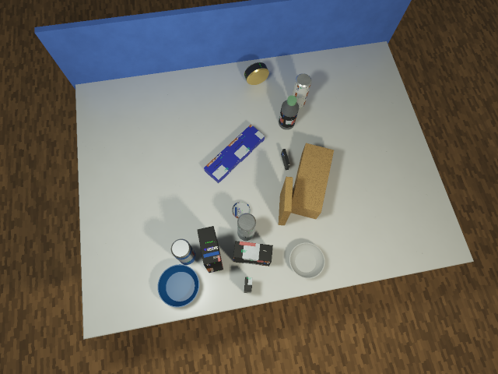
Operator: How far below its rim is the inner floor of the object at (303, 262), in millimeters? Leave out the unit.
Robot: 27
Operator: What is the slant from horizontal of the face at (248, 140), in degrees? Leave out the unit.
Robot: 0
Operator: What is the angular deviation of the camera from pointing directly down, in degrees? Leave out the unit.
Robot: 20
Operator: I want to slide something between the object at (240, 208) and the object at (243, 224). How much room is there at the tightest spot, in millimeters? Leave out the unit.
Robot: 16
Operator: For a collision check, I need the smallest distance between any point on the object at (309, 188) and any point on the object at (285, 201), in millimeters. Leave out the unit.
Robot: 8
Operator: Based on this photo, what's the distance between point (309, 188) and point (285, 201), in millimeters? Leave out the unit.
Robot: 135
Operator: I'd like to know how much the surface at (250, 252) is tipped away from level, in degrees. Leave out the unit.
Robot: 0
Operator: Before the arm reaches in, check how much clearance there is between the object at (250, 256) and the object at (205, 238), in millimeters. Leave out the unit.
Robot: 34
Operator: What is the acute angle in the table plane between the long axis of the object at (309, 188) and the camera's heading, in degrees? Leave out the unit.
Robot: 11
